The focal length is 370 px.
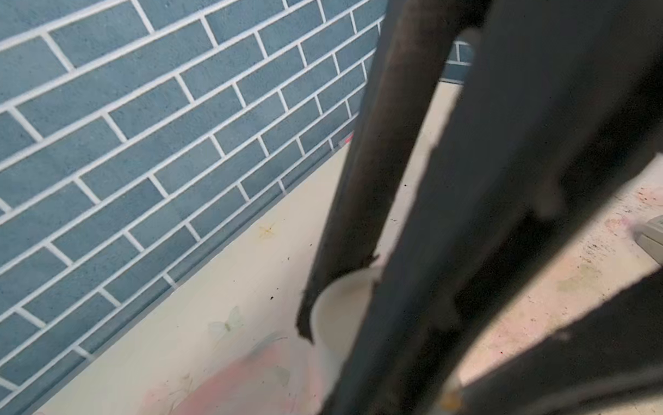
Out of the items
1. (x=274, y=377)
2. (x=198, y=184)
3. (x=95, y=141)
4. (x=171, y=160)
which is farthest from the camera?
(x=198, y=184)

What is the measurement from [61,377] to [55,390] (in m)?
0.014

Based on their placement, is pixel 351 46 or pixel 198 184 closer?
pixel 198 184

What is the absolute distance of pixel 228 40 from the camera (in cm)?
52.3

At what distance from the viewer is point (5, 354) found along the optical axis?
1.551ft

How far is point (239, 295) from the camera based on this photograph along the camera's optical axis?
0.494 metres

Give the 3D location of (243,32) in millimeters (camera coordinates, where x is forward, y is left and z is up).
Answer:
(533, 115, 222)

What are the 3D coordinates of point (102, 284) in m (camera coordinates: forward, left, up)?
(0.517, 0.285, -0.092)

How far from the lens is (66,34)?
0.421 m

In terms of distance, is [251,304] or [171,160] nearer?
[251,304]

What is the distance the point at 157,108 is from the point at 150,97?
0.048 feet

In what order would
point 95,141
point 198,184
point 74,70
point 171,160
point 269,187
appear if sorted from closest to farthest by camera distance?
1. point 74,70
2. point 95,141
3. point 171,160
4. point 198,184
5. point 269,187

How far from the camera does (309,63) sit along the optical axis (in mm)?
615

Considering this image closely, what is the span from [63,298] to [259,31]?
40.1cm

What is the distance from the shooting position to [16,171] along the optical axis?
430 mm

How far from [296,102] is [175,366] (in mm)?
393

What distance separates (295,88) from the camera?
24.11 inches

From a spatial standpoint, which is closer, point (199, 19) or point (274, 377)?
point (274, 377)

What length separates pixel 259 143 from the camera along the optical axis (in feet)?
1.973

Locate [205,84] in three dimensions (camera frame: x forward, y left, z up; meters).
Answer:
(0.523, 0.161, 0.151)

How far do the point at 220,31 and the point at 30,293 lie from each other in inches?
14.26

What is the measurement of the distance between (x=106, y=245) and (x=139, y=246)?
0.121 ft

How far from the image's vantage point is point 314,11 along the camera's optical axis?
23.33 inches
